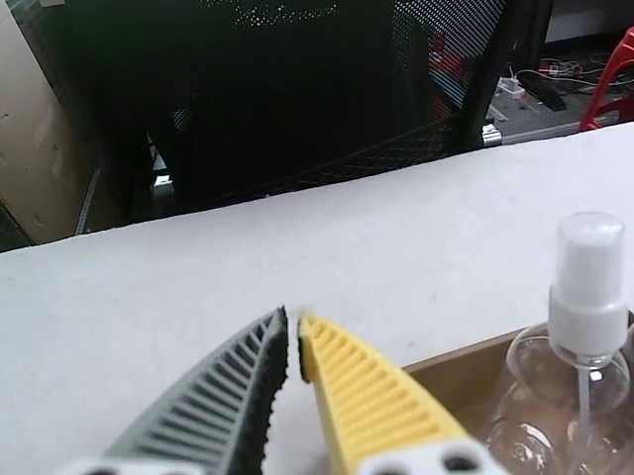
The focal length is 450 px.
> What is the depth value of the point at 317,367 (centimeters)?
It's 11.0 cm away.
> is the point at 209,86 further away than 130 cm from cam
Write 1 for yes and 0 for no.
0
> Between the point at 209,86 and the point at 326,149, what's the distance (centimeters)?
roughly 19.0 cm
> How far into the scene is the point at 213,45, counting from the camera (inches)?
The depth is 20.0 in.
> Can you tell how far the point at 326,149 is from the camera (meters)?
0.662 m.
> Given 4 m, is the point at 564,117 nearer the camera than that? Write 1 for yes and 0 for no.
1
